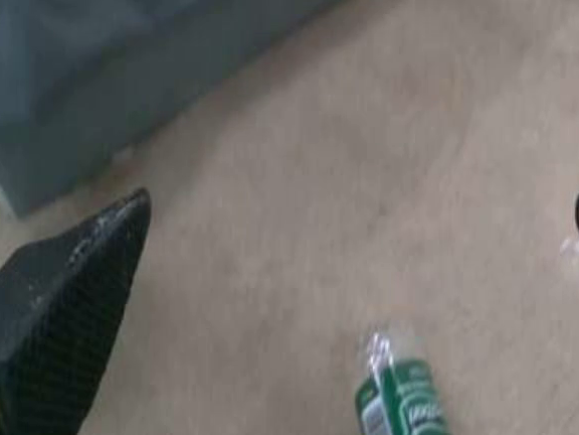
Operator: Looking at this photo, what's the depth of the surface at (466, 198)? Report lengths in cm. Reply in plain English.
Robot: The distance from the camera to the surface at (466, 198) is 46.0 centimetres.
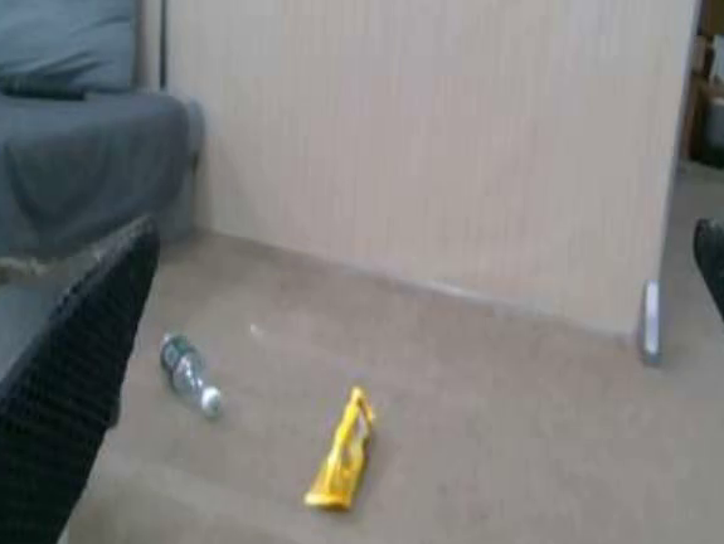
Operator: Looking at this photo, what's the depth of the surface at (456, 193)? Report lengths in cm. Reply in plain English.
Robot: The distance from the camera to the surface at (456, 193) is 151.4 centimetres.
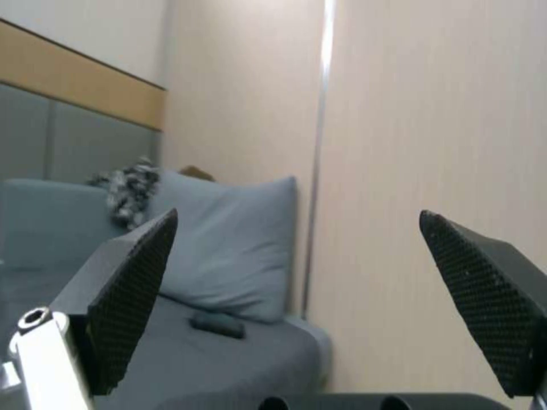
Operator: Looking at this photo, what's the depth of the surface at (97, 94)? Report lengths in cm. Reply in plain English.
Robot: The distance from the camera to the surface at (97, 94) is 147.5 centimetres.
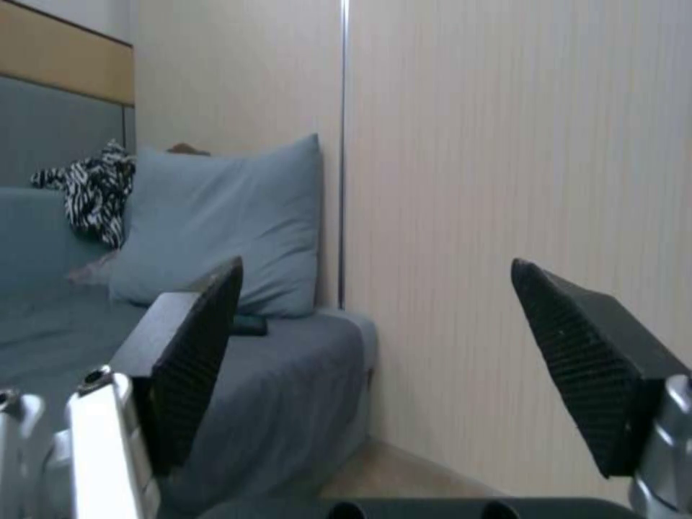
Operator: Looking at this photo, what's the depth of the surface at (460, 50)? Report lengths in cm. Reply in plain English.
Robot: The distance from the camera to the surface at (460, 50) is 81.6 centimetres.
